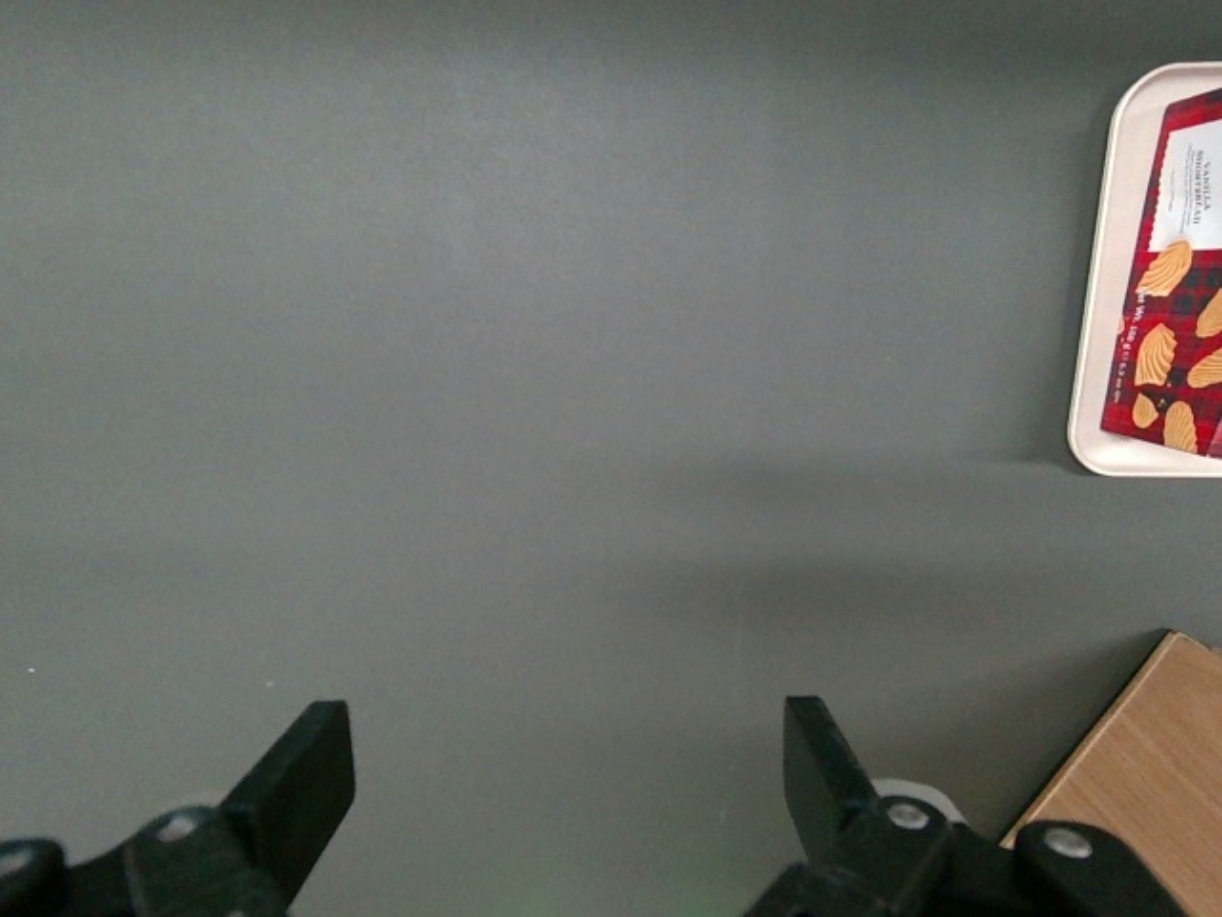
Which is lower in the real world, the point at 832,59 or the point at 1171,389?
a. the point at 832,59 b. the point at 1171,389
a
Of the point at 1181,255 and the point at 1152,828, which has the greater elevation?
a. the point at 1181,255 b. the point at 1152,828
b
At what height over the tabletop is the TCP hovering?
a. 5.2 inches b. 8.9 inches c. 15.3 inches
c
